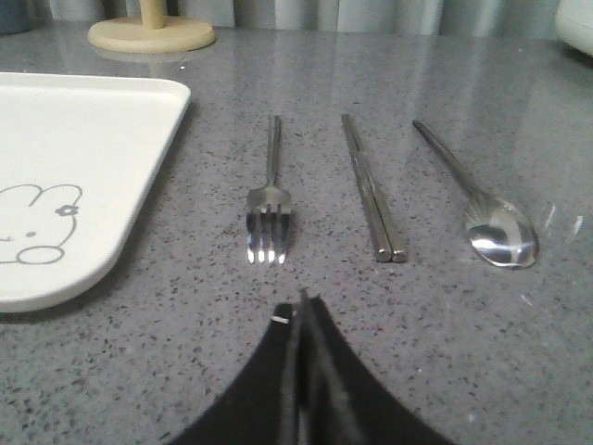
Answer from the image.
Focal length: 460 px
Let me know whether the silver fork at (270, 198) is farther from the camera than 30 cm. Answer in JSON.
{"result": false}
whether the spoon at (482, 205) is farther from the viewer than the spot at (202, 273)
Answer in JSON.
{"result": true}
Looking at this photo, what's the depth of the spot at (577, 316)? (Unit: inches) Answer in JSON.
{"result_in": 7.8}
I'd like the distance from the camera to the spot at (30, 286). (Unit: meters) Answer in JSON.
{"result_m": 0.197}
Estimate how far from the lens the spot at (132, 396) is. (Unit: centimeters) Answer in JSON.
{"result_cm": 15.7}
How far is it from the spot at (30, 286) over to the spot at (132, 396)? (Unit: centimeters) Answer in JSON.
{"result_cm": 7.7}
